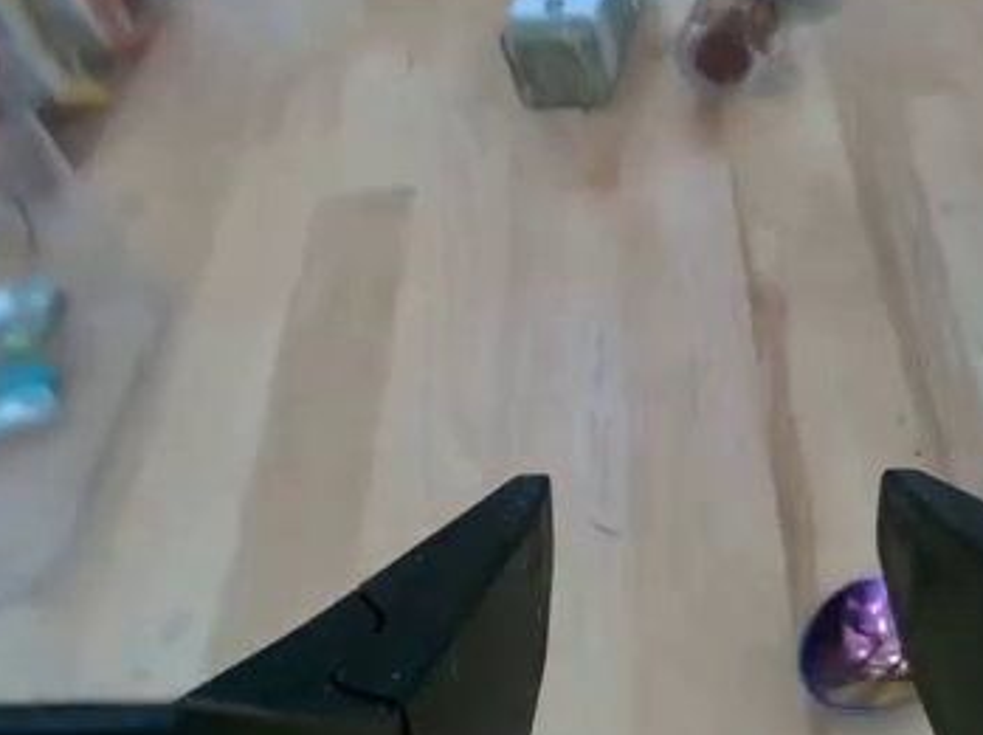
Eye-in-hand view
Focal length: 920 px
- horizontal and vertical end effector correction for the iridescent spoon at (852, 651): 5 cm right, 10 cm down.
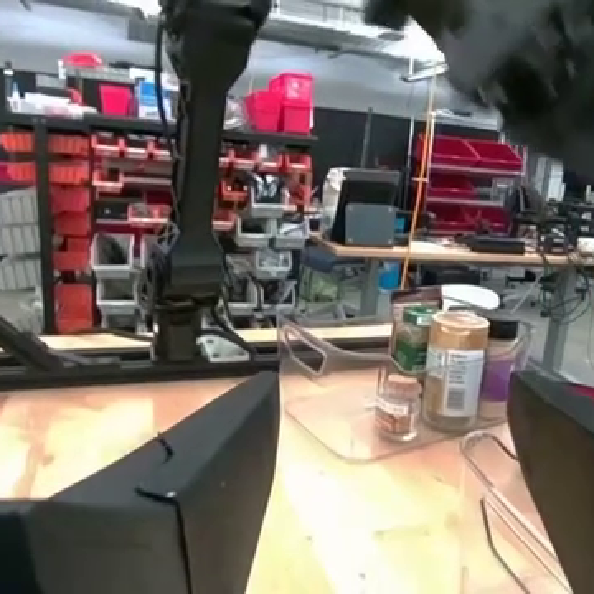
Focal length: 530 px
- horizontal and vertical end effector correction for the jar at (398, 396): 4 cm right, 21 cm down.
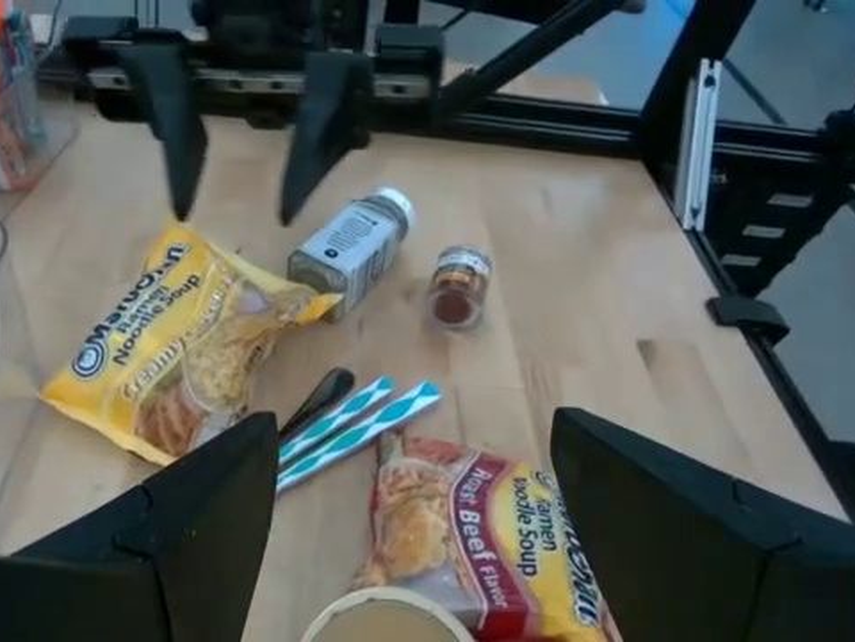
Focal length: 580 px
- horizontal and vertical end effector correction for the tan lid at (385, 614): 0 cm left, 9 cm down.
